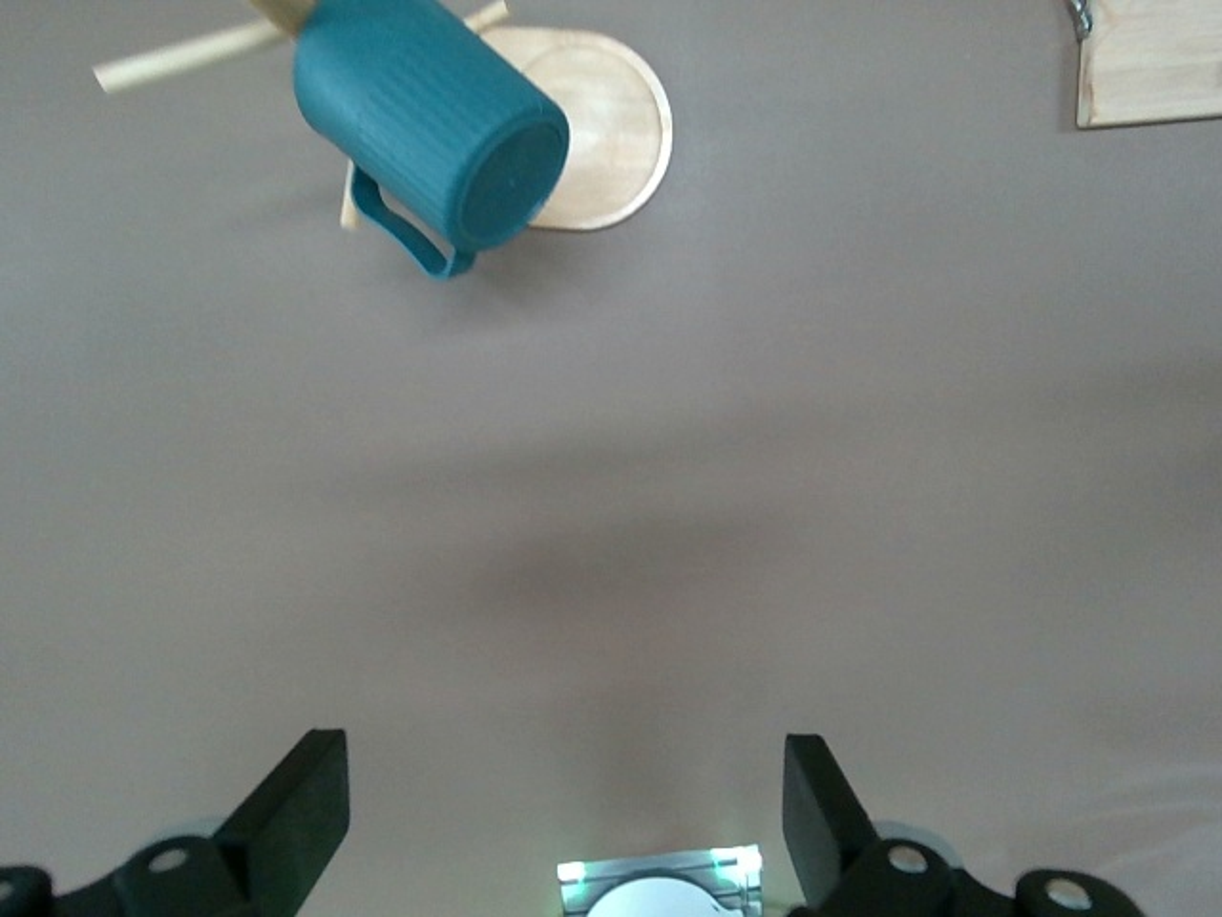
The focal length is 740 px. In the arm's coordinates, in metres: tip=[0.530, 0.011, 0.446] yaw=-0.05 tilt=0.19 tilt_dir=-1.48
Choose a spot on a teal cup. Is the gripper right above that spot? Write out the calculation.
Teal cup: at (443, 128)
Spot straight below the gripper: (588, 392)
Offset right in the picture ~ -0.051 m
Offset up in the picture ~ 0.155 m
Picture right, in the arm's axes = (cos(yaw), sin(yaw)) = (cos(-0.05), sin(-0.05)) = (0.999, -0.050)
Picture up, in the arm's axes = (-sin(yaw), cos(yaw)) = (0.050, 0.999)
Move = offset right * picture right + offset up * picture up = -0.051 * (0.999, -0.050) + 0.155 * (0.050, 0.999) = (-0.043, 0.157) m
Target = tip + move = (0.530, 0.011) + (-0.043, 0.157) = (0.487, 0.168) m
Distance to move = sqrt((-0.043)**2 + 0.157**2) = 0.163 m
Lined up (within 0.02 m)? 0.163 >= 0.02, so no
